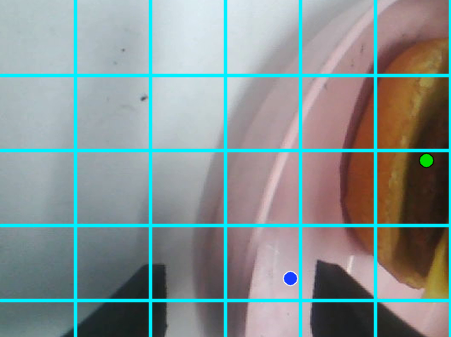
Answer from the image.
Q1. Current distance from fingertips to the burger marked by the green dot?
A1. 7.8 cm

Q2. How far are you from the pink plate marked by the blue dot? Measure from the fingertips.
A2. 5.0 cm

